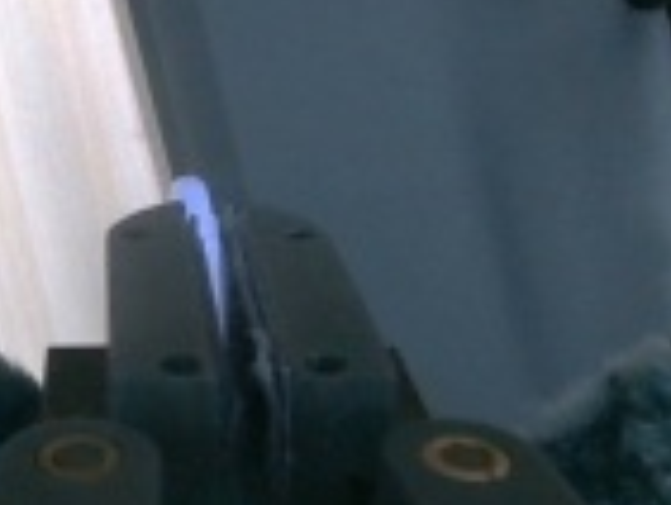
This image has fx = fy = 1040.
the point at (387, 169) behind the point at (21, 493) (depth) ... 25.7 cm.
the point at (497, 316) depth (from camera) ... 32.7 cm.
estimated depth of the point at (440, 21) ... 31.8 cm.
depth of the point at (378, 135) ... 32.0 cm.
